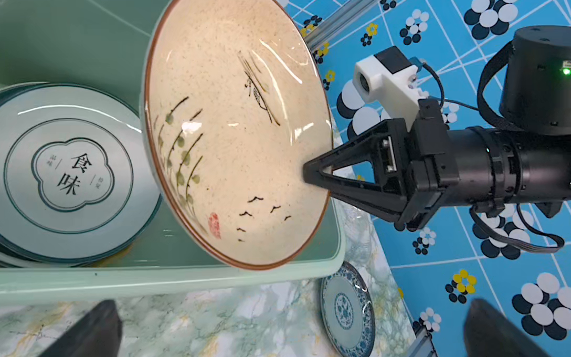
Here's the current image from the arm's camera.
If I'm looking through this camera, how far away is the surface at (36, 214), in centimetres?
Roughly 33.4 cm.
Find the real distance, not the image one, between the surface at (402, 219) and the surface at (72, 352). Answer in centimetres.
Roughly 23.9 cm.
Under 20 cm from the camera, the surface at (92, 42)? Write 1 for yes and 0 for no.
0
